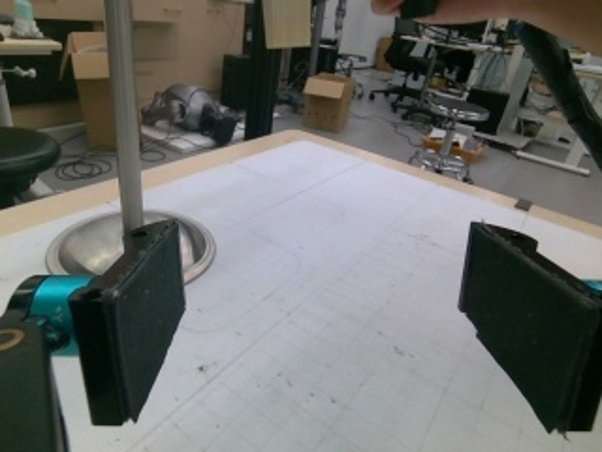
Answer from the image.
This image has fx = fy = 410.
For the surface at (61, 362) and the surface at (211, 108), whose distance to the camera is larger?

surface at (211, 108)

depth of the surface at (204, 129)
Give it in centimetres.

253

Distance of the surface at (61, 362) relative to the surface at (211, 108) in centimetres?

244

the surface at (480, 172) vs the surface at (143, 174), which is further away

surface at (480, 172)

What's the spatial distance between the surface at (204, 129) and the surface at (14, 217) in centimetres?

224

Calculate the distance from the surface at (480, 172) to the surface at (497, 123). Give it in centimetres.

76

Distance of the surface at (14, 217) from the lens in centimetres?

40

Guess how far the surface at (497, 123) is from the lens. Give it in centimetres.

324

